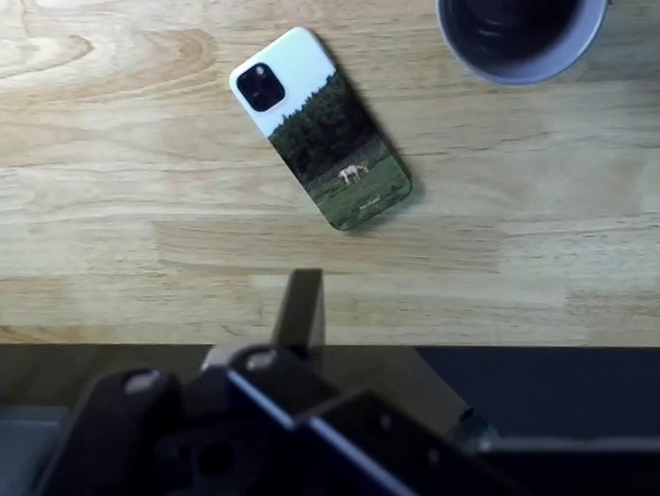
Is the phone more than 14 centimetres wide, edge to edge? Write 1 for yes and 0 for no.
0

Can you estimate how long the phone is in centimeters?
14.8 centimetres

